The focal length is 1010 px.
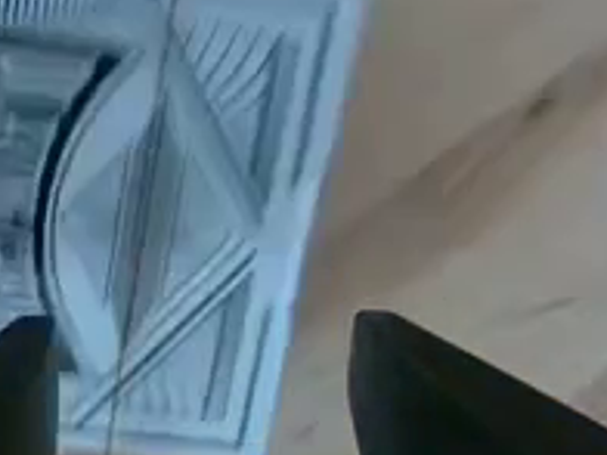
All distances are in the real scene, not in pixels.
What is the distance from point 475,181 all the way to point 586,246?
21 mm

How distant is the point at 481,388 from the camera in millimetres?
90

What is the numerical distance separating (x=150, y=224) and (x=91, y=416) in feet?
0.10

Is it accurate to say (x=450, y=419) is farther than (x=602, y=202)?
No

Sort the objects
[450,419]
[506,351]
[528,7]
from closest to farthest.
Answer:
[450,419] → [528,7] → [506,351]

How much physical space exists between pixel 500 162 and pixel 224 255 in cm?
4.7

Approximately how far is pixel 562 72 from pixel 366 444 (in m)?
0.07

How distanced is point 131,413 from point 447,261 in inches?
2.11

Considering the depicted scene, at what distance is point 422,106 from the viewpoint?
0.15m

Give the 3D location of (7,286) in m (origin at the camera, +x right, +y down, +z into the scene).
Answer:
(-0.038, 0.008, 0.125)

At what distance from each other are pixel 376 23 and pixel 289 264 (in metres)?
0.04

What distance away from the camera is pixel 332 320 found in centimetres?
15.9

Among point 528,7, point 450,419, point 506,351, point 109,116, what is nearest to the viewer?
point 450,419

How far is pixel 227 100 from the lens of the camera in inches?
4.85

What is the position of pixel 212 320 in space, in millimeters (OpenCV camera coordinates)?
(-12, 12, 133)

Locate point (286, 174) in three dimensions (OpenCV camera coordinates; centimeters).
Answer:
(-0.3, -0.7, 12.9)

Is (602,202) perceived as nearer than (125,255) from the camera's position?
No

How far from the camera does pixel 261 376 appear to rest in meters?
0.14

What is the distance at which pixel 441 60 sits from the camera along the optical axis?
147mm

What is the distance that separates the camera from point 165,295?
0.428ft

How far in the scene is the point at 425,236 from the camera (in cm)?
15.7

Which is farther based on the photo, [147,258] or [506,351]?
[506,351]

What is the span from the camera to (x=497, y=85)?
0.491 feet
